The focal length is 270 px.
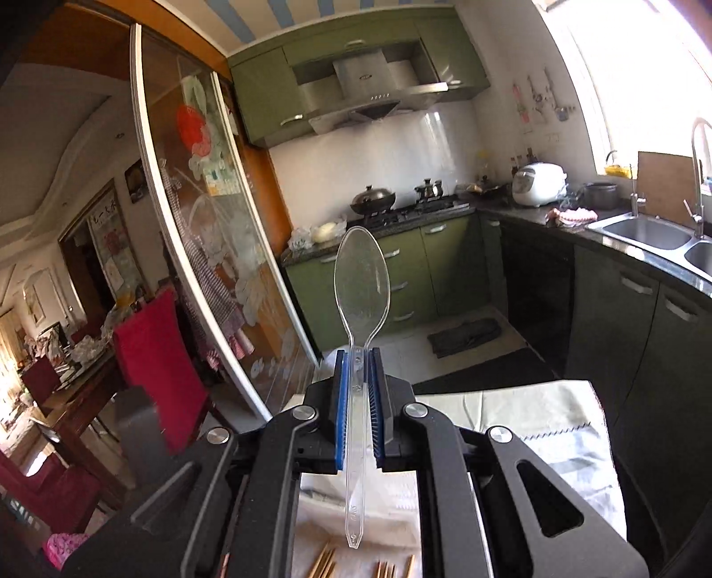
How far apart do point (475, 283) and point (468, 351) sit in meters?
0.467

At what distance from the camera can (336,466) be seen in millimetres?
68

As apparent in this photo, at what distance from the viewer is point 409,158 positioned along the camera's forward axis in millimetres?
1930

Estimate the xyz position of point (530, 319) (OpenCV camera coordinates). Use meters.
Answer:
(0.940, 0.138, 1.236)

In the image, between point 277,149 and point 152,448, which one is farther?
point 277,149

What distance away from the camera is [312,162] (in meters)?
1.954

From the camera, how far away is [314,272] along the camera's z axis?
170.7 cm

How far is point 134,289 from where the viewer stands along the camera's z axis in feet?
7.920

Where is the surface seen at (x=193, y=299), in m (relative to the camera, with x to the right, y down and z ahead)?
(-0.527, 0.020, 0.792)

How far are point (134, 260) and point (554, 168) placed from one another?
3.681 metres

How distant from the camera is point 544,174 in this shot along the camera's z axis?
1045mm

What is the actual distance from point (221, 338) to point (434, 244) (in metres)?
1.310

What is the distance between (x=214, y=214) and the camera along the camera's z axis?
105.3 cm

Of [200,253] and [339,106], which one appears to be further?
[339,106]

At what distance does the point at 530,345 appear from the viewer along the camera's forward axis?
1.296m

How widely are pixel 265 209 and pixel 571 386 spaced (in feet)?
5.986
